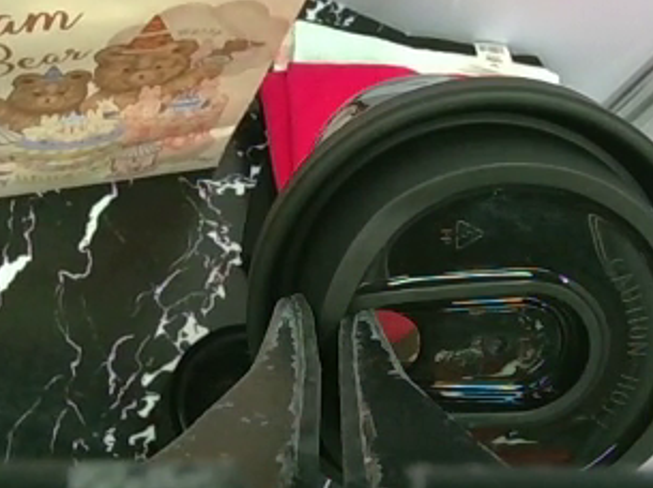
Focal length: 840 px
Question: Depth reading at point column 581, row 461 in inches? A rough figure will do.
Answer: 6 in

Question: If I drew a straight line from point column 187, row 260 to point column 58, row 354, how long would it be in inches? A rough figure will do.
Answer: 4 in

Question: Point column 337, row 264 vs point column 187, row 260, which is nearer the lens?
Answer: point column 337, row 264

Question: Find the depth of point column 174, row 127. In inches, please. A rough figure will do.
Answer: 21 in

